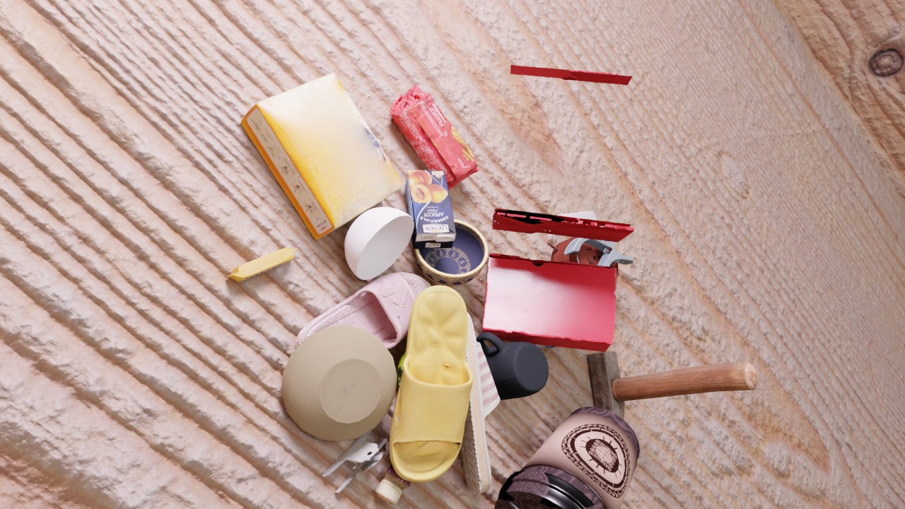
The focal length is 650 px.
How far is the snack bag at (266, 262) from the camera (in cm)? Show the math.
Edges: (228, 277), (295, 249)
Physical size ≈ 9.5 cm
Apparent size = √((295 − 228)² + (277 − 249)²) = 73 px
Depth = focal length × physical size / apparent size = 650 × 9.5 / 73 = 84.6 cm
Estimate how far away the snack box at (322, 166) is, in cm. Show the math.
Edges: (283, 91), (361, 213)
Physical size ≈ 20.4 cm
Apparent size = √((361 − 283)² + (213 − 91)²) = 145 px
Depth = focal length × physical size / apparent size = 650 × 20.4 / 145 = 91.4 cm
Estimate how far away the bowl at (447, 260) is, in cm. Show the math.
Edges: (424, 277), (483, 234)
Physical size ≈ 11.3 cm
Apparent size = √((483 − 424)² + (277 − 234)²) = 73 px
Depth = focal length × physical size / apparent size = 650 × 11.3 / 73 = 100.6 cm
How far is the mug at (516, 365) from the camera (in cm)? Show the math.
Edges: (486, 331), (512, 398)
Physical size ≈ 11.2 cm
Apparent size = √((512 − 486)² + (398 − 331)²) = 72 px
Depth = focal length × physical size / apparent size = 650 × 11.2 / 72 = 101.1 cm
